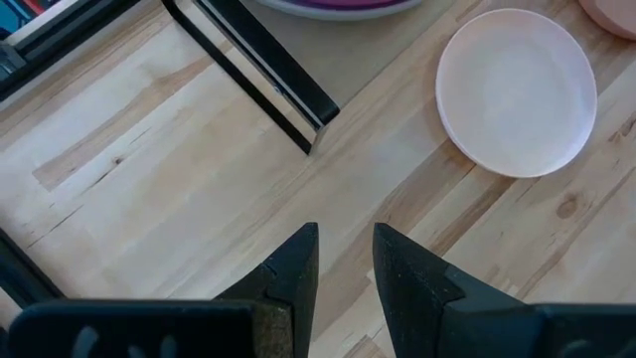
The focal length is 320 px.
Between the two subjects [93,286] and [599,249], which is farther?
[599,249]

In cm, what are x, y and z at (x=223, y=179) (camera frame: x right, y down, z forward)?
(-9.7, -0.2, 32.1)

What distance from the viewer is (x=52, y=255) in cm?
29.8

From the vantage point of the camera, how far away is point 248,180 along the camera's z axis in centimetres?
32.4

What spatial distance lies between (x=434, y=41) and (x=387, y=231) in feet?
1.094

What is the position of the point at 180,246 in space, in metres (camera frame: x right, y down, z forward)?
(-0.136, 0.062, 0.312)

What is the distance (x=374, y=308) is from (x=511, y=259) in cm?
16.3

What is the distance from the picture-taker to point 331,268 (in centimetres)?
32.8

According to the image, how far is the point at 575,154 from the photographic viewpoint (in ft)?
1.134

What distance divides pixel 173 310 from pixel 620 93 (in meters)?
0.527

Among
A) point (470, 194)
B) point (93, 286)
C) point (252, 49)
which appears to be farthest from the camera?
point (470, 194)

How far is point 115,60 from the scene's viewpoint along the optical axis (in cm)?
31.7

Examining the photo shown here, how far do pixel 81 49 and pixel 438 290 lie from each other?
39.1 centimetres

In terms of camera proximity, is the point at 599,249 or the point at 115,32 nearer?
the point at 115,32

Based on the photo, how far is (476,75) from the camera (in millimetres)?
361

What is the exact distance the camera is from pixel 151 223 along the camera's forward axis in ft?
1.018

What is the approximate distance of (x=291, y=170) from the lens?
0.330 meters
